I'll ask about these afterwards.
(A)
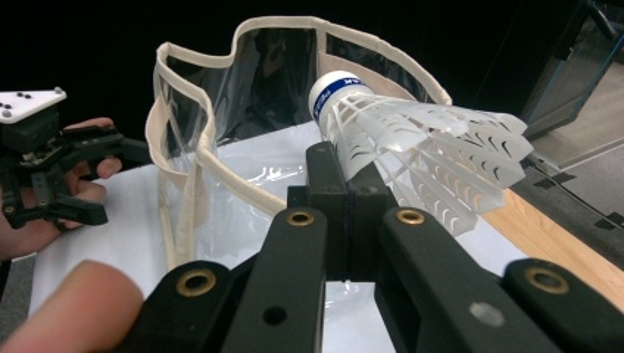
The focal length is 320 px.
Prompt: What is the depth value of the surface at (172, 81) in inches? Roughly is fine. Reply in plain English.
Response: Relative to the camera, the surface at (172, 81) sits at a depth of 10 in.

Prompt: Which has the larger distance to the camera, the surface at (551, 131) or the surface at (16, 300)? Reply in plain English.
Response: Of the surface at (551, 131) and the surface at (16, 300), the more remote from the camera is the surface at (551, 131).

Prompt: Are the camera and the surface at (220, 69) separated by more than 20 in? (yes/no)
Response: no

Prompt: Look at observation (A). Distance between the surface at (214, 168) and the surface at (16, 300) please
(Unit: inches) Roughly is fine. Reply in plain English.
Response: The Euclidean distance from the surface at (214, 168) to the surface at (16, 300) measures 50 in.

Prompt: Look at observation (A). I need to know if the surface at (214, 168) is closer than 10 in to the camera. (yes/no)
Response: yes

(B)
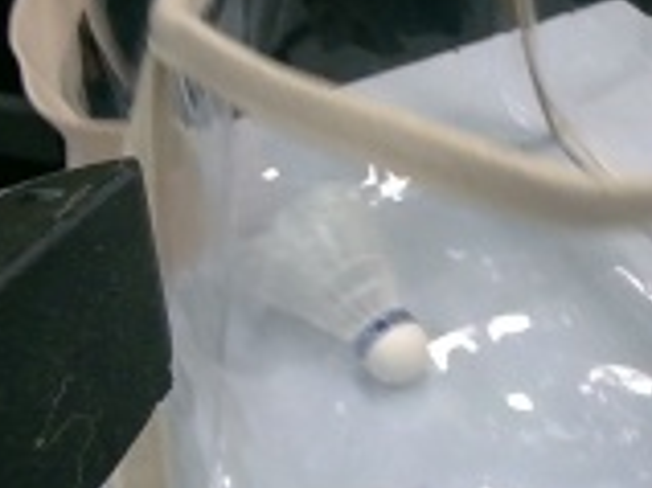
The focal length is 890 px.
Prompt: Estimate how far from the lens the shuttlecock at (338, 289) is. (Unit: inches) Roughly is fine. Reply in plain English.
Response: The camera depth at the shuttlecock at (338, 289) is 16 in.

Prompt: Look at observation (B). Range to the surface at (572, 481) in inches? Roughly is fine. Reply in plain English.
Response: Relative to the camera, the surface at (572, 481) sits at a depth of 12 in.

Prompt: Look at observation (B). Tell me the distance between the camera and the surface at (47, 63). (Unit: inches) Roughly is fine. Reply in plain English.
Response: The surface at (47, 63) appears at a camera distance of 11 in.

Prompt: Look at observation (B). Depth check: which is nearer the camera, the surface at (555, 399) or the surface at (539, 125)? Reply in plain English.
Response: In the depth comparison of the surface at (555, 399) and the surface at (539, 125), the closer one is the surface at (555, 399).

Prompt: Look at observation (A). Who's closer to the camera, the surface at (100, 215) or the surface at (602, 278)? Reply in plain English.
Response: From the camera's viewpoint, the closer of the surface at (100, 215) and the surface at (602, 278) is the surface at (100, 215).

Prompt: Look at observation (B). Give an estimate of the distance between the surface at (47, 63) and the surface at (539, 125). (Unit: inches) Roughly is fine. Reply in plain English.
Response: From the surface at (47, 63) to the surface at (539, 125) it is 11 in.

